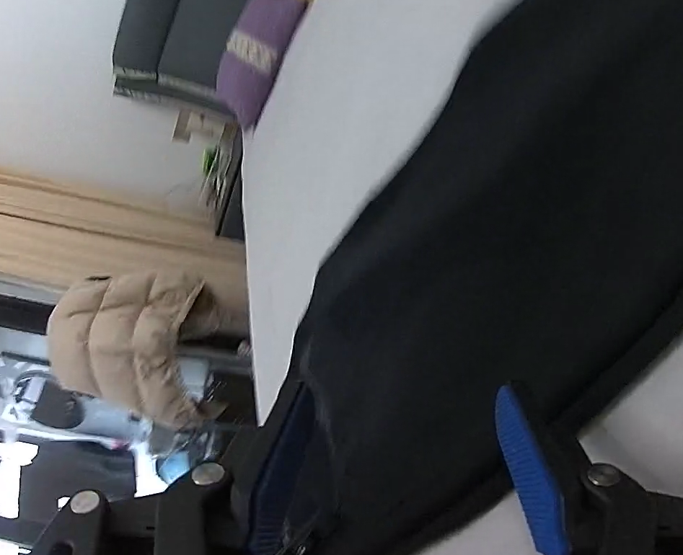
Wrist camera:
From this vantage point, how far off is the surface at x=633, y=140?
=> 0.15 metres
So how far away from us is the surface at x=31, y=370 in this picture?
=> 2.31 metres
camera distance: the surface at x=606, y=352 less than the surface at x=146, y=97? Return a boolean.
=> true
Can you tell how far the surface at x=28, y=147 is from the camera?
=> 2.35 metres
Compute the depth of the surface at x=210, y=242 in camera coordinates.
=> 2.63 metres
